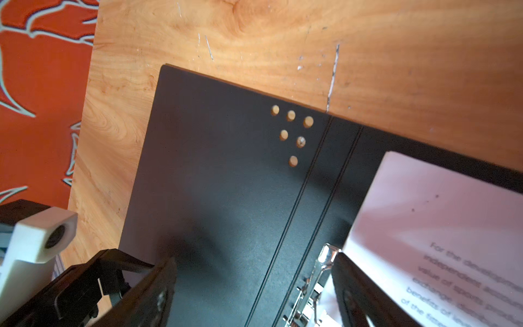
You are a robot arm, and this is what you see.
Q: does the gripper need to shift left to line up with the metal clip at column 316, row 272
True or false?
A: False.
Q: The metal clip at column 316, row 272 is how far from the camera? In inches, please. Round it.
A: 5
